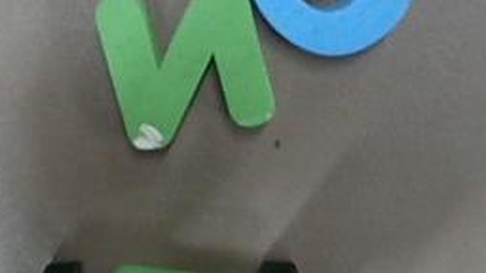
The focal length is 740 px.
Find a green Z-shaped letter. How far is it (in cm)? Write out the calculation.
Pixel: (217, 31)
Edge pixels: (113, 79), (260, 40)
Span in pixels = sqrt((260 - 113)**2 + (79 - 40)**2) = 152 px
Physical span ~ 3.0 cm
Distance from the camera = focal length * physical span / span in pixels = 740 * 3.0 / 152 = 14.6 cm
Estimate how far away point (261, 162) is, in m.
0.15
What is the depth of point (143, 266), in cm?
15.7
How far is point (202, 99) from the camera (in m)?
0.15
